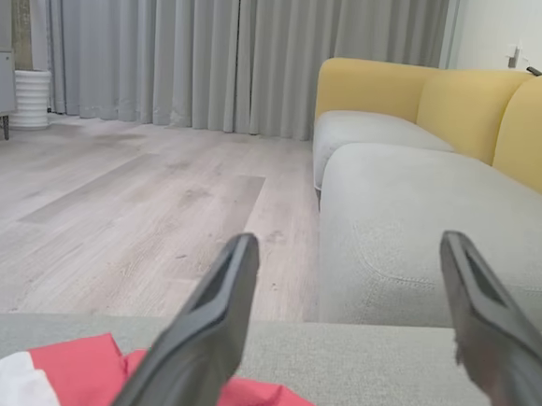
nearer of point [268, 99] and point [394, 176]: Point [394, 176]
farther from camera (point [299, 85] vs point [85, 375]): Point [299, 85]
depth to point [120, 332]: 0.406 m
